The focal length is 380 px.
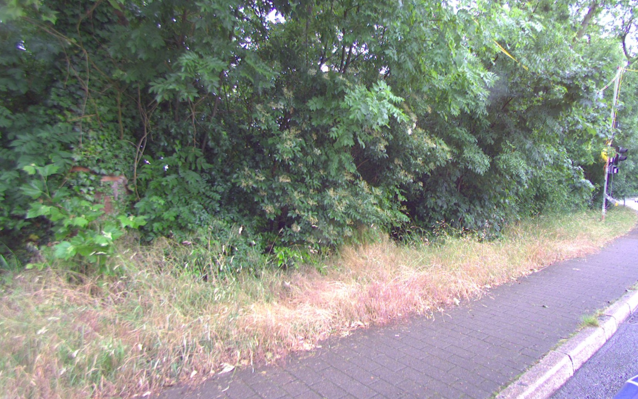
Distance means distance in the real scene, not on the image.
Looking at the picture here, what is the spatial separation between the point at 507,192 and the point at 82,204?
923 cm

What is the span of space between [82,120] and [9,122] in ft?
1.88

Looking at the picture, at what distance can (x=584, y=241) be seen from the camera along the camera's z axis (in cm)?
934

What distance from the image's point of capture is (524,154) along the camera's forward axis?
684 cm

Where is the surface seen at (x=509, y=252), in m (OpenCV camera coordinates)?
(3.64, 0.98, 7.15)

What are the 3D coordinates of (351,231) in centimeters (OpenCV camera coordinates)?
(46, 43, 525)

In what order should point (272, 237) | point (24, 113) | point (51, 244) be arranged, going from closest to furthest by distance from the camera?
point (51, 244) → point (24, 113) → point (272, 237)

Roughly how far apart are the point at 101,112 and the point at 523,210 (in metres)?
10.7

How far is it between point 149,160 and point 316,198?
1.93 meters

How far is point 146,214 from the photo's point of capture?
415cm

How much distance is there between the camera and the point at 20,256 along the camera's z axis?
377cm

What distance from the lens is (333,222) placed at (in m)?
5.61

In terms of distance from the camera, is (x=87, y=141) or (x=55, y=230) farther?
(x=87, y=141)

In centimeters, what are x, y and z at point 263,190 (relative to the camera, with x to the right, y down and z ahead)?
(-69, -11, 476)

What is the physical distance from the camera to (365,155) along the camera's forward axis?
6.21 meters

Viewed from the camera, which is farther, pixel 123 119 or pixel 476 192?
pixel 476 192

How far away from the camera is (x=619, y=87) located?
13.8m

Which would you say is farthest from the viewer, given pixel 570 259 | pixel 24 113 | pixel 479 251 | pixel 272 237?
pixel 570 259

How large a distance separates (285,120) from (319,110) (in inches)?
22.4

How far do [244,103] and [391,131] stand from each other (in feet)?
8.02

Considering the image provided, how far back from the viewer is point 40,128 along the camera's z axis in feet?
12.3

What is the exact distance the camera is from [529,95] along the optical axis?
6.97 m
